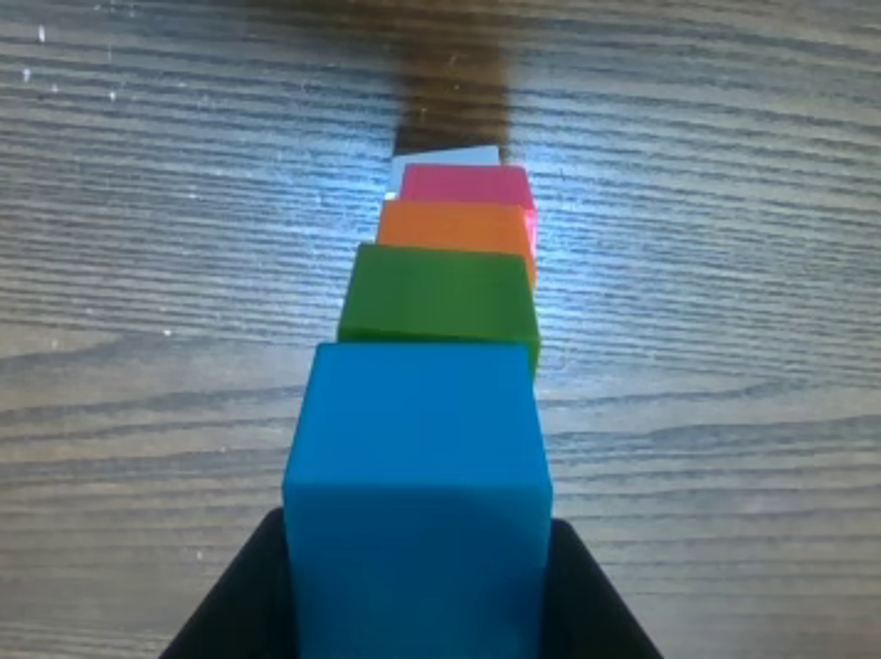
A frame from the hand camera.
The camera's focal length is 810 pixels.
Prompt: Suppose you drive the end effector forward by 10 mm. Would you still come up short of the stacked green cube at column 440, row 299? Return a boolean.
Response: True

Prompt: Lining up with the stacked green cube at column 440, row 299 — what's the left/right and up/down move for the gripper?
Response: Right by 3 mm, up by 23 mm.

Prompt: Where is the blue cube at column 420, row 484 relative to my fingertips, in my own frame?
Response: Right by 0 mm, up by 23 mm, back by 13 mm.

